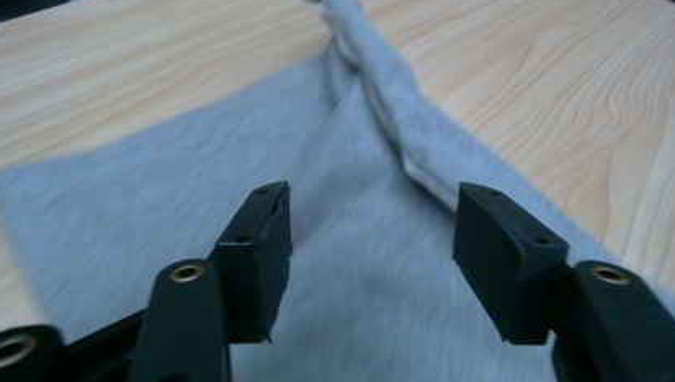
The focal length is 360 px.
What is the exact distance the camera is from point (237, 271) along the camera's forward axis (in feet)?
0.239

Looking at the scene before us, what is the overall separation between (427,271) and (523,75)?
0.177m

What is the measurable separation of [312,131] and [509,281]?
0.524 feet

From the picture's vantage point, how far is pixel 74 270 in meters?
0.165

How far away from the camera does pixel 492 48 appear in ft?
0.880

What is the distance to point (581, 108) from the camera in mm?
241

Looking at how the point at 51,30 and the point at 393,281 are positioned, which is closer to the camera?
the point at 393,281

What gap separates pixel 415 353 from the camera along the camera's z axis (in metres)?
0.147

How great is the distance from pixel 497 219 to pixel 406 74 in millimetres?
166

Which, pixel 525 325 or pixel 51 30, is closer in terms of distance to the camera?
pixel 525 325

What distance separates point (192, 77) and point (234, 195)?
0.317 feet

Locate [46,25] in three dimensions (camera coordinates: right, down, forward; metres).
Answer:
(-0.205, -0.117, 0.249)

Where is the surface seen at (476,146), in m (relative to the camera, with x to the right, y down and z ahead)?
(0.081, -0.026, 0.206)

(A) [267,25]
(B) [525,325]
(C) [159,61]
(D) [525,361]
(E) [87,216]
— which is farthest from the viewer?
(A) [267,25]

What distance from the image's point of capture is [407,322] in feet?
0.503

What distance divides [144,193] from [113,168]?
25mm

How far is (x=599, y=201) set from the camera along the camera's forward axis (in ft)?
0.665

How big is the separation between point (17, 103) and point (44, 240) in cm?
10.1

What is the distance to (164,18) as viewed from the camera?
26.1 cm

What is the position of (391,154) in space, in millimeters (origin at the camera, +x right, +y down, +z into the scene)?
(30, -20, 196)

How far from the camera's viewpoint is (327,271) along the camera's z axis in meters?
0.163

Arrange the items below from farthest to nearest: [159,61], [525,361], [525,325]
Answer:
[159,61] → [525,361] → [525,325]

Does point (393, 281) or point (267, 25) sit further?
point (267, 25)
